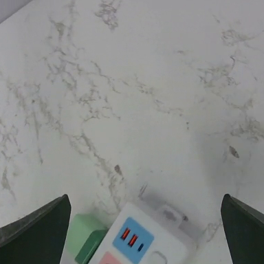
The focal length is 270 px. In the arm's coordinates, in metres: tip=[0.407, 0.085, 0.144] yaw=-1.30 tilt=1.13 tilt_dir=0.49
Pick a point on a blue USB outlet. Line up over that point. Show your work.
Blue USB outlet: at (134, 240)
Going straight down, the gripper lands at: (202, 212)
Offset right in the picture ~ -0.058 m
Offset up in the picture ~ -0.027 m
Picture right, in the arm's axes = (cos(yaw), sin(yaw)) = (cos(-1.30), sin(-1.30)) = (0.267, -0.964)
Picture up, in the arm's axes = (-sin(yaw), cos(yaw)) = (0.964, 0.267)
Move = offset right * picture right + offset up * picture up = -0.058 * (0.267, -0.964) + (-0.027) * (0.964, 0.267) = (-0.042, 0.049) m
New position = tip + move = (0.407, 0.085) + (-0.042, 0.049) = (0.365, 0.134) m
Distance to move = sqrt((-0.042)**2 + 0.049**2) = 0.065 m
Lined up already (within 0.02 m)? 0.065 >= 0.02, so no
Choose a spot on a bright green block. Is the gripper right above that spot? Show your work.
Bright green block: at (86, 237)
Going straight down, the gripper lands at: (202, 212)
Offset right in the picture ~ -0.117 m
Offset up in the picture ~ -0.025 m
Picture right, in the arm's axes = (cos(yaw), sin(yaw)) = (cos(-1.30), sin(-1.30)) = (0.267, -0.964)
Picture up, in the arm's axes = (-sin(yaw), cos(yaw)) = (0.964, 0.267)
Move = offset right * picture right + offset up * picture up = -0.117 * (0.267, -0.964) + (-0.025) * (0.964, 0.267) = (-0.055, 0.106) m
New position = tip + move = (0.407, 0.085) + (-0.055, 0.106) = (0.352, 0.191) m
Distance to move = sqrt((-0.055)**2 + 0.106**2) = 0.119 m
Lined up (within 0.02 m)? 0.119 >= 0.02, so no
